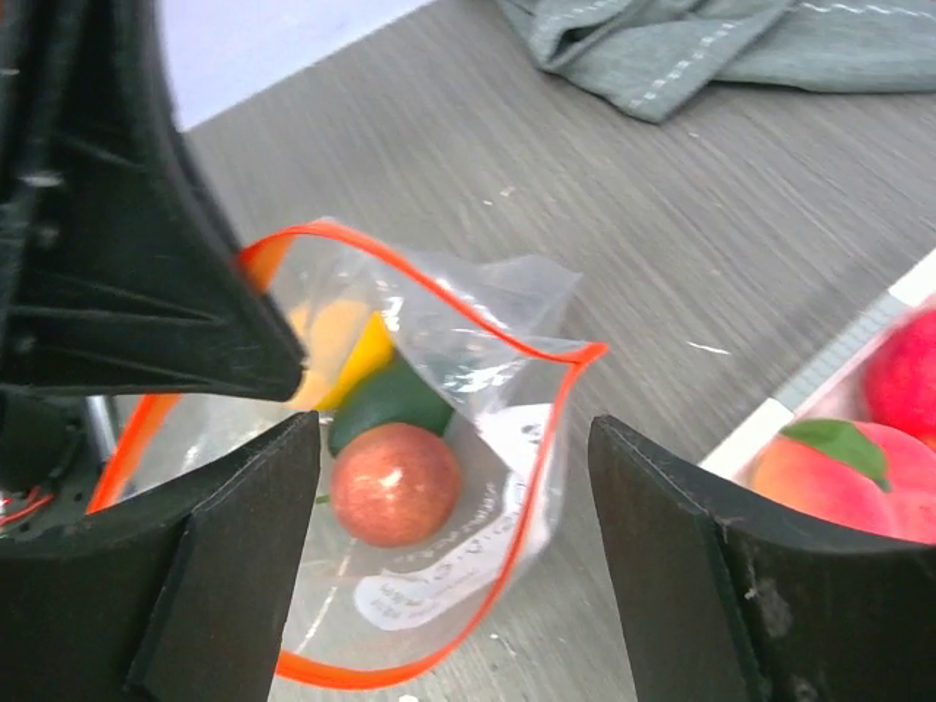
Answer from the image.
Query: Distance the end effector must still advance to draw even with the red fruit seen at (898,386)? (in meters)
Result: about 0.083 metres
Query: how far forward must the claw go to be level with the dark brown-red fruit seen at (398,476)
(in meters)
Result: about 0.043 metres
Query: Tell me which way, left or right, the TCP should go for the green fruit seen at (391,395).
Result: left
